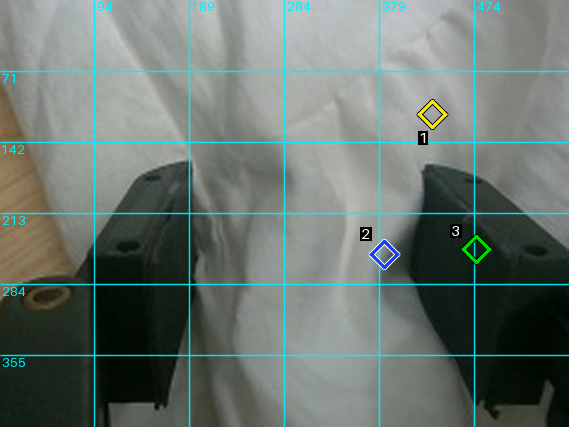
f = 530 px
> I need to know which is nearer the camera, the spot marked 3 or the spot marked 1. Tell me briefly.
That's the spot marked 3.
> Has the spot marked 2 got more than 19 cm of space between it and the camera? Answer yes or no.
no
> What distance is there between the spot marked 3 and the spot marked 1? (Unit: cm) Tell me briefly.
Roughly 4.5 cm in a straight line.
